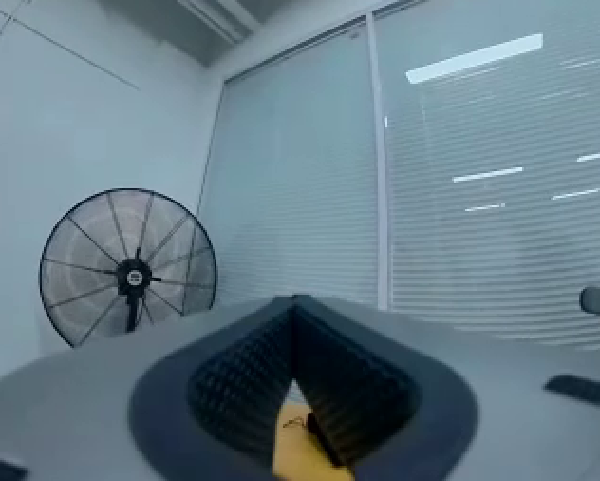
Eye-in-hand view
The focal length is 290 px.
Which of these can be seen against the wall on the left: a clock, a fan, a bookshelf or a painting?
Fan
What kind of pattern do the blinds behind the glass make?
Horizontal stripes
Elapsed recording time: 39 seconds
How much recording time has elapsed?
The elapsed recording time is 39 seconds.
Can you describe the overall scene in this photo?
The photo looks upward in an indoor room with pale walls and tall glass panels backed by blinds, with bright lights reflected in the glass. A large round black fan stands on the left. Dark, textured gripper fingers fill the bottom centre, with something yellow visible between them.
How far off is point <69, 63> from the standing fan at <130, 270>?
43.8 inches
